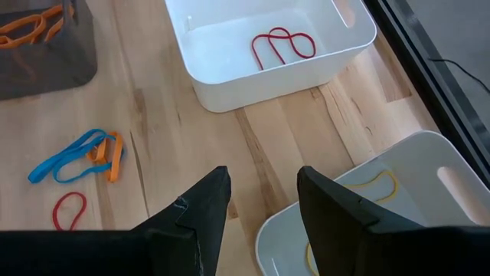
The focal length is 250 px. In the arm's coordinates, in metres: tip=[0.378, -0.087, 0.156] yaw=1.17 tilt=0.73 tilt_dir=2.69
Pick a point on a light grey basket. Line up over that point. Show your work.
Light grey basket: pixel (416, 211)
Where the gripper would land: (247, 211)
Gap right in the image ≈ 0.186 m
Gap up in the image ≈ 0.001 m
Image right, in the arm's axes = (cos(yaw), sin(yaw)) = (cos(1.17), sin(1.17)) = (0.390, 0.921)
Image up, in the arm's axes = (-sin(yaw), cos(yaw)) = (-0.921, 0.390)
Move = gap right * image right + gap up * image up = 0.186 * (0.390, 0.921) + 0.001 * (-0.921, 0.390) = (0.072, 0.172) m
Goal = tip + move = (0.378, -0.087) + (0.072, 0.172) = (0.450, 0.085) m
Length of the move = sqrt(0.072^2 + 0.172^2) = 0.186 m
Already lined up (within 0.02 m)? 0.186 >= 0.02, so no
